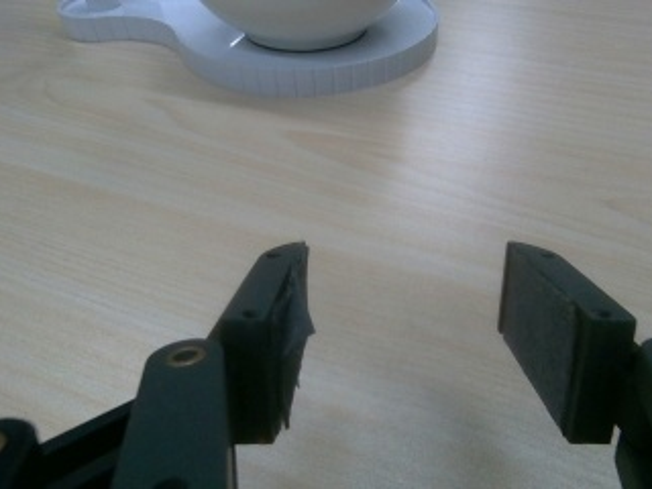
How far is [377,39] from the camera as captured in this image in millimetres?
251

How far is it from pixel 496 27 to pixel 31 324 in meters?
0.307

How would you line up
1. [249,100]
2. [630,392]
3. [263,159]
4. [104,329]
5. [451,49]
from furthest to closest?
[451,49]
[249,100]
[263,159]
[104,329]
[630,392]

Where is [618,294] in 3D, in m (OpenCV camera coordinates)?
(0.096, 0.016, 0.136)

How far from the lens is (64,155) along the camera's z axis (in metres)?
0.216

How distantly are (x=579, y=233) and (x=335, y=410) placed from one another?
110 millimetres

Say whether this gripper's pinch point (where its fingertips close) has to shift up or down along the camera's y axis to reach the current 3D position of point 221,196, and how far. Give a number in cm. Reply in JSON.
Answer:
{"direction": "up", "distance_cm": 2.6}

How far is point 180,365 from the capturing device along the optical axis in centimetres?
6.5

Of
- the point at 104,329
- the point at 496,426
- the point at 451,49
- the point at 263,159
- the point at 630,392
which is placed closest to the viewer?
the point at 630,392

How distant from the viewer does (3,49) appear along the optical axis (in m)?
0.311

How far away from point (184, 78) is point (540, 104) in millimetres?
199

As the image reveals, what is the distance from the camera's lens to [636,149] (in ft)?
0.616

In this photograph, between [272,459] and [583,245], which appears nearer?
[272,459]

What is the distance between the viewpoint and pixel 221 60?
24.4cm

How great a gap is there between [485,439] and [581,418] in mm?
46

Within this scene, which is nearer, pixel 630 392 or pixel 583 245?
pixel 630 392

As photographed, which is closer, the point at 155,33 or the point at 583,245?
the point at 583,245

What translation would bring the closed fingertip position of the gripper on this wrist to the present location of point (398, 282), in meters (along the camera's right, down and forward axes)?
(0.006, 0.006, 0.037)

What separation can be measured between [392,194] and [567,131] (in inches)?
3.81

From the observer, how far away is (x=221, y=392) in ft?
0.192

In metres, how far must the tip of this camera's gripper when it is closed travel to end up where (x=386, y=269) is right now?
0.041

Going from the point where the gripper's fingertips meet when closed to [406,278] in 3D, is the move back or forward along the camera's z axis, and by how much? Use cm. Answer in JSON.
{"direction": "forward", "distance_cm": 3.8}

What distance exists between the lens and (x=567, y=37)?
0.901ft

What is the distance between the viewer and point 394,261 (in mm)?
154

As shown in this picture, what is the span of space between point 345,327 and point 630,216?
11.8cm

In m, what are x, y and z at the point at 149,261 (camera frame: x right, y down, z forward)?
(-0.062, 0.006, 0.164)

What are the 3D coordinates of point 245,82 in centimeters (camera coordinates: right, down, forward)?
(-4.3, -8.8, 24.3)
